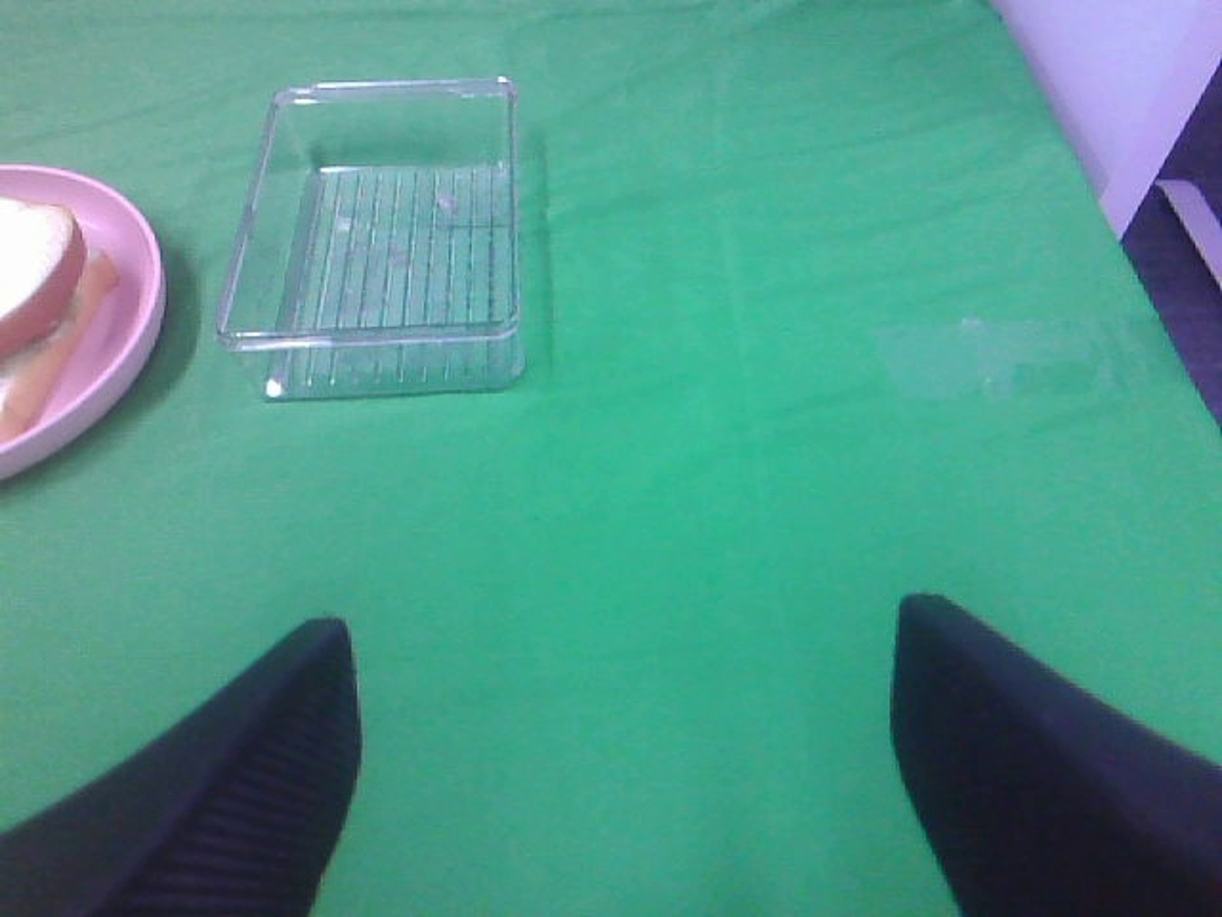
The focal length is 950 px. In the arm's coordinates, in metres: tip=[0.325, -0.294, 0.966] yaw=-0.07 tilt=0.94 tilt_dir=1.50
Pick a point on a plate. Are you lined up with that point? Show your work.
Plate: at (111, 352)
Where the gripper would land if it went straight down: (586, 909)
Error right in the image ≈ -0.231 m
Error up in the image ≈ 0.243 m
Image right, in the arm's axes = (cos(yaw), sin(yaw)) = (cos(-0.07), sin(-0.07)) = (0.998, -0.070)
Image up, in the arm's axes = (-sin(yaw), cos(yaw)) = (0.070, 0.998)
Move = error right * image right + error up * image up = -0.231 * (0.998, -0.070) + 0.243 * (0.070, 0.998) = (-0.214, 0.259) m
Goal = tip + move = (0.325, -0.294) + (-0.214, 0.259) = (0.111, -0.035) m
Distance to move = sqrt((-0.214)^2 + 0.259^2) = 0.336 m
Lined up (within 0.02 m)? 0.336 >= 0.02, so no
